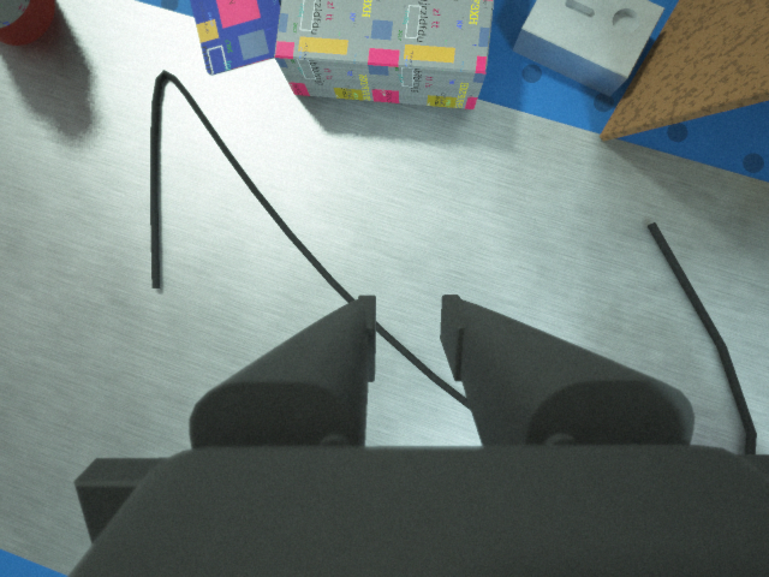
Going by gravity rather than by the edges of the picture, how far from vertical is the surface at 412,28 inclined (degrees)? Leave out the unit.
90
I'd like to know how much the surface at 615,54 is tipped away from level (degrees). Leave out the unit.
0
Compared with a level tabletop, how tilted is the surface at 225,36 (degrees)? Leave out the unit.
0
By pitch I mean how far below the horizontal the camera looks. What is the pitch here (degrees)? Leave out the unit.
86
